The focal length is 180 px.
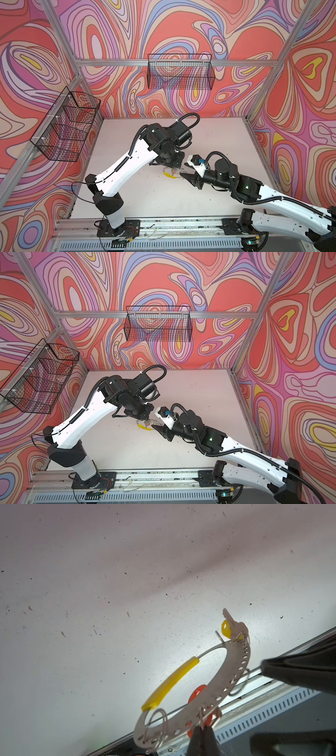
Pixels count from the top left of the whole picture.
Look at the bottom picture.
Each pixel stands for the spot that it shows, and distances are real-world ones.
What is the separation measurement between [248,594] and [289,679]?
0.290 meters

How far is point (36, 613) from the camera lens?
369 mm

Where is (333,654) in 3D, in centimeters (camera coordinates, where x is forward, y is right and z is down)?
(9.0, 10.0, 1.4)

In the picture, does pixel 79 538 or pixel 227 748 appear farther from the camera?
pixel 227 748

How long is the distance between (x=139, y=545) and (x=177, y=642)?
18.0 centimetres

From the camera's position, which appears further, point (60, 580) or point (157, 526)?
point (60, 580)

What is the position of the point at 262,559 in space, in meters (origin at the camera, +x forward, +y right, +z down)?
(0.327, 0.186, -0.131)

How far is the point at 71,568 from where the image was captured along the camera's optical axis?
0.352m

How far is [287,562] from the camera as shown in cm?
32.4

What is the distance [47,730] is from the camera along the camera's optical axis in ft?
1.353

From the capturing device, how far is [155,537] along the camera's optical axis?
333mm

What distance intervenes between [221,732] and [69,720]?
12.85 inches

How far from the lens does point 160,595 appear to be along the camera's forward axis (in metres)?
0.351

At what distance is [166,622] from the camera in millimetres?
360

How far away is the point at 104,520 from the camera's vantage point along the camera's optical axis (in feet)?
1.096

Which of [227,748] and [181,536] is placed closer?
[181,536]

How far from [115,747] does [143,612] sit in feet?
0.956

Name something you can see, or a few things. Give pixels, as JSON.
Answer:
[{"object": "keyring", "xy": [235, 673]}]
